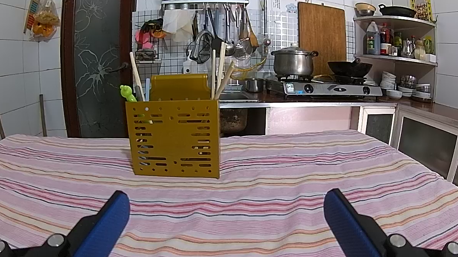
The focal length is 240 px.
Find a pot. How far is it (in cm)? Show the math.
Pixel: (292, 61)
Edges: (293, 76), (295, 46)
Size in pixels = sqrt((295 - 293)**2 + (76 - 46)**2) = 30 px
Physical size ~ 17.2 cm
Depth = focal length * physical size / size in pixels = 240 * 17.2 / 30 = 137.6 cm
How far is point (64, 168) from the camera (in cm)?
37.5
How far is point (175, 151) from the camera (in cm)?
38.0
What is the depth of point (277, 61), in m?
1.368
